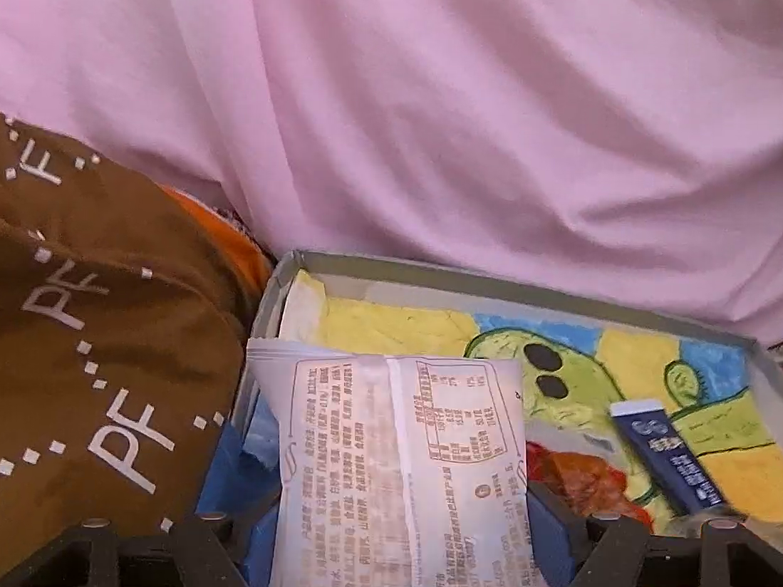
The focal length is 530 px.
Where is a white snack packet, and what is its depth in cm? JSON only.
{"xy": [404, 486], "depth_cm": 13.8}
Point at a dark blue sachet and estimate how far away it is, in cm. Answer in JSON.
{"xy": [668, 459], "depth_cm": 26.6}
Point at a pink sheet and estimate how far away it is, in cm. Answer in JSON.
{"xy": [438, 85], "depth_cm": 29.1}
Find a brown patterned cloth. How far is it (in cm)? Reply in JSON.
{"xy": [13, 372], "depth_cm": 13.7}
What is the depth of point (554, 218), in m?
0.333
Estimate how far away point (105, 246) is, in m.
0.189
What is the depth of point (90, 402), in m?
0.150
